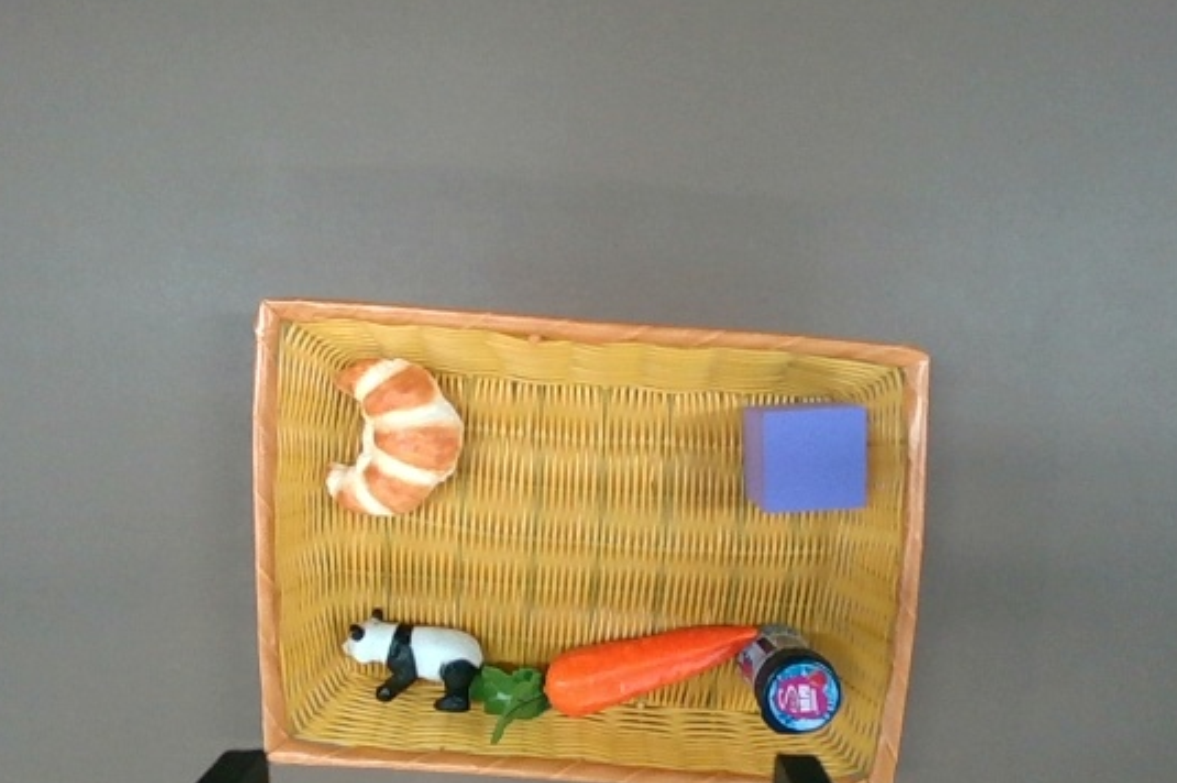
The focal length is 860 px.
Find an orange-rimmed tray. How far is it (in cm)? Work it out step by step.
Pixel: (267, 515)
Endpoints: (254, 528), (919, 575)
Apparent span = √((919 - 254)² + (575 - 528)²) = 667 px
Physical span ≈ 39.9 cm
Depth = focal length · physical span / apparent span = 860 · 39.9 / 667 = 51.4 cm
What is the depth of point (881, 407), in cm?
51.8
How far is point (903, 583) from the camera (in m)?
0.510
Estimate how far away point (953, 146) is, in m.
0.542
